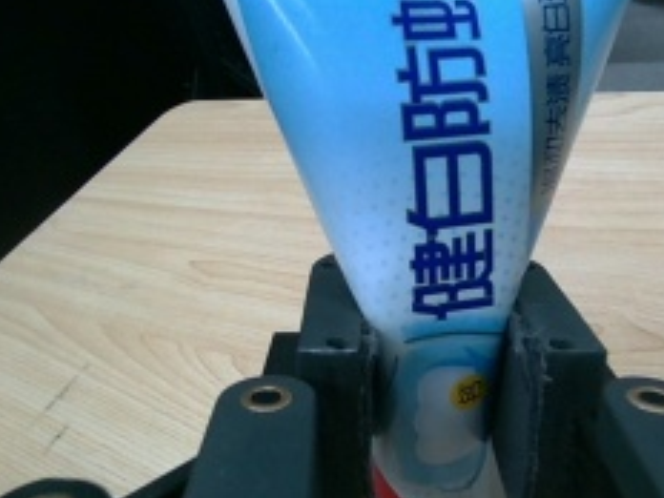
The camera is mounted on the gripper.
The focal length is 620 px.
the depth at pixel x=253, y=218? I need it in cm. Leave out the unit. 38.7
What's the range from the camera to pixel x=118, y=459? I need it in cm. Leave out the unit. 27.7
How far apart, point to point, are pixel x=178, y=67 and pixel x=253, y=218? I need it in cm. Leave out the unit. 122.1
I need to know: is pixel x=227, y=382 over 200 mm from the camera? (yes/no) yes
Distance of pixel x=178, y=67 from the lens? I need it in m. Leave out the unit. 1.495
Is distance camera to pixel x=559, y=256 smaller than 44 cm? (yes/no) yes
